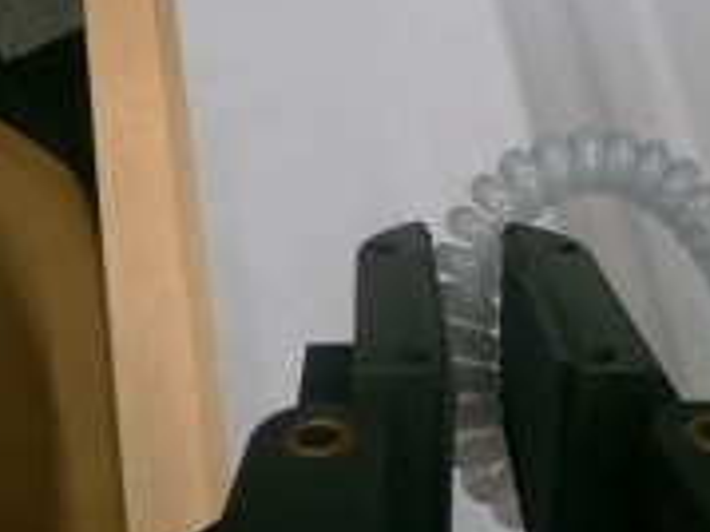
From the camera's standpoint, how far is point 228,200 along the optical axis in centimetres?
21.5

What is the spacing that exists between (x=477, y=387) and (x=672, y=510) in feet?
0.150

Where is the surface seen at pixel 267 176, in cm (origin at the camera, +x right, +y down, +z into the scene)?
(-2.1, -2.2, 21.6)

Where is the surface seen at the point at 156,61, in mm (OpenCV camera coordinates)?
(-56, -58, 245)

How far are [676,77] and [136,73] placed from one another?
147 millimetres

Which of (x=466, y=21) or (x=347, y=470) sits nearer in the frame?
(x=347, y=470)

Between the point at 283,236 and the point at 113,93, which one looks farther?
the point at 113,93

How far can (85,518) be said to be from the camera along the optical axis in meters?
0.235

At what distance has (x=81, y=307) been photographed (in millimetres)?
245

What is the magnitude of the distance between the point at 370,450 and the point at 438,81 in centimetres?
16.2

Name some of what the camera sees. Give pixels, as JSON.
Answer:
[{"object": "clear spiral hair tie", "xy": [660, 184]}]

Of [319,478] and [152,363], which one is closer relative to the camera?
[319,478]

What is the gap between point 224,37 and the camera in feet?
0.743

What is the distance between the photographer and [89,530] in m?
0.234

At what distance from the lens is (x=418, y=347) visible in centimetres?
8.1

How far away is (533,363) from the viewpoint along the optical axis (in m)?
0.087

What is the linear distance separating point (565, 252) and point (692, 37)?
13.7 cm

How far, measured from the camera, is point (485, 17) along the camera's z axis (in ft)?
0.725
